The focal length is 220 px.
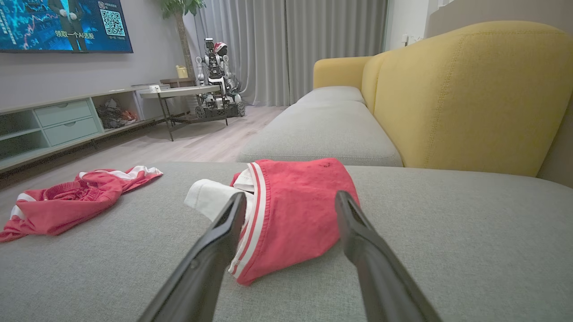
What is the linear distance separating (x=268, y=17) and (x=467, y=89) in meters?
3.75

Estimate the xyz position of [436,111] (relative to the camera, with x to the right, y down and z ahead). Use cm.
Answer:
(37.5, -17.1, 54.4)

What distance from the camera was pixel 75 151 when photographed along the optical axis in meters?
2.13

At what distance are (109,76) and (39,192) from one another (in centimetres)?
266.5

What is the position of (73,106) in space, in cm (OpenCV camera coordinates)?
(-176.9, -60.9, 176.5)

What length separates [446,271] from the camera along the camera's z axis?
236mm

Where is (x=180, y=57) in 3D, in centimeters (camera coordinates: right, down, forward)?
(-158.1, -181.6, 325.2)

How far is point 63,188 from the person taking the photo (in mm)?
416

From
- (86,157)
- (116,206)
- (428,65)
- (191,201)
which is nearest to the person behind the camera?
(191,201)

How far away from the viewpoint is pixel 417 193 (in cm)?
36.8

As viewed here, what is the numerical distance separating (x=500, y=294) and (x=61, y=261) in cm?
53.2

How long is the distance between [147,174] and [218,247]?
532 mm

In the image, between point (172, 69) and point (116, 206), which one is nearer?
point (116, 206)

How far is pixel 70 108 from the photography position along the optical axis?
1.75 m

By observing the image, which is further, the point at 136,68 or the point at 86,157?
the point at 136,68

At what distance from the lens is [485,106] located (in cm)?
49.4

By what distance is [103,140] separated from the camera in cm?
244.9

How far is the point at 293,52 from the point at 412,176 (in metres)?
3.69

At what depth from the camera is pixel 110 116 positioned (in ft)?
7.25

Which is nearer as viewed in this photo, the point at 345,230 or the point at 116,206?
the point at 345,230

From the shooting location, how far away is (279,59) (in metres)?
3.61

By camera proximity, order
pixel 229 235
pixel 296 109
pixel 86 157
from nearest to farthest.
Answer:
pixel 229 235, pixel 296 109, pixel 86 157

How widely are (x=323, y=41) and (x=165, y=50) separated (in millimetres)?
2285
